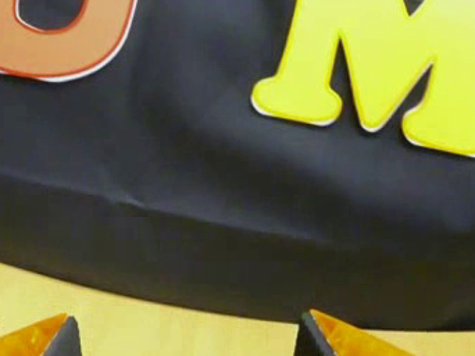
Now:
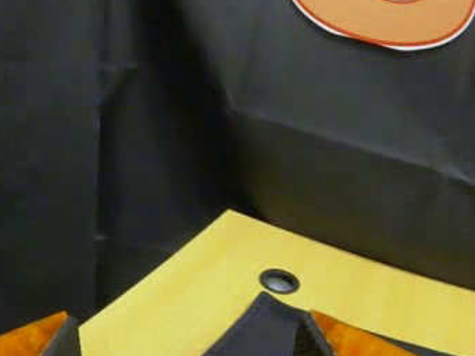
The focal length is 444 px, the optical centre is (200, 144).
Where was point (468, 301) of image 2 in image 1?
[178, 321]
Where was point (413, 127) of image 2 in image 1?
[71, 156]
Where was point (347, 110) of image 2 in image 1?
[9, 144]
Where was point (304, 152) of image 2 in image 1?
out of view
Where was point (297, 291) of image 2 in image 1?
out of view
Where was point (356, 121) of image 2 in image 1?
[18, 155]
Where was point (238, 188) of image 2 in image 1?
out of view
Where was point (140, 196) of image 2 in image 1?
out of view
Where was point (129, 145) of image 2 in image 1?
out of view
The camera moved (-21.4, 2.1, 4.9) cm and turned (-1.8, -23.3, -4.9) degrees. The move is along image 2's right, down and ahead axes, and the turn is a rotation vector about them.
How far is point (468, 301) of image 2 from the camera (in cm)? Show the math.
Same point in image 1: (178, 321)
Lens distortion: too large to triangulate
Depth by eye ~ 54.0 cm
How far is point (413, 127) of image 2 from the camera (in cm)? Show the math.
Same point in image 1: (71, 156)
Lens distortion: too large to triangulate
Depth by eye ~ 54.5 cm
